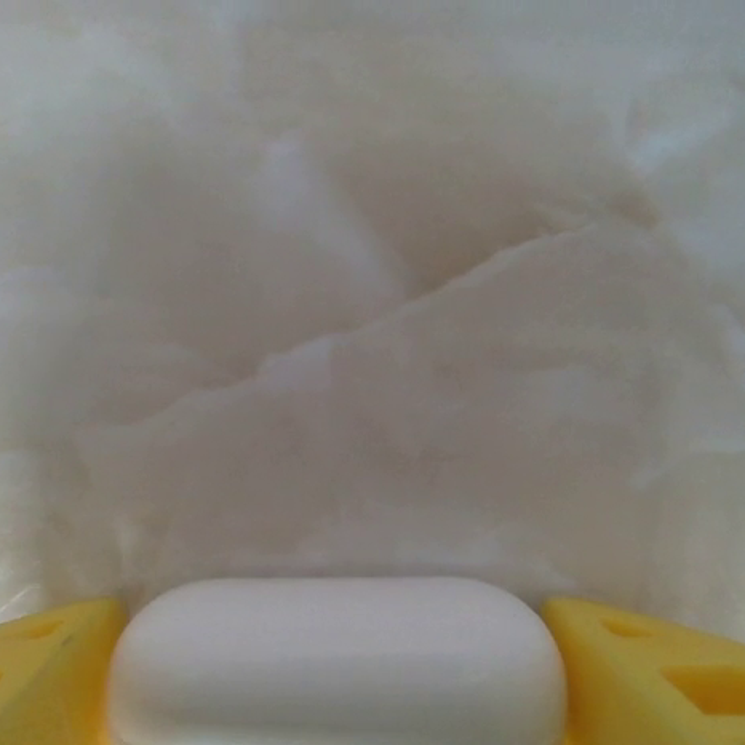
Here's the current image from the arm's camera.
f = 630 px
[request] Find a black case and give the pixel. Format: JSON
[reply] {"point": null}
